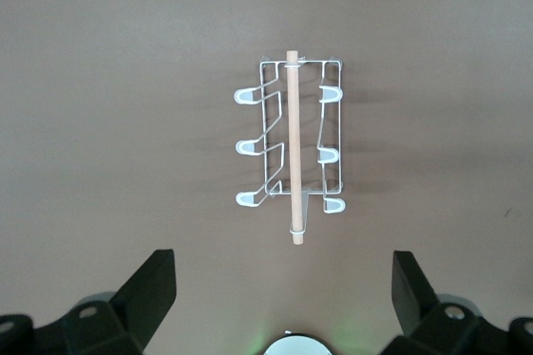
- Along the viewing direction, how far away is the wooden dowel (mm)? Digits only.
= 435
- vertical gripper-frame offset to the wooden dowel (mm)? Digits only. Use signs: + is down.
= -132
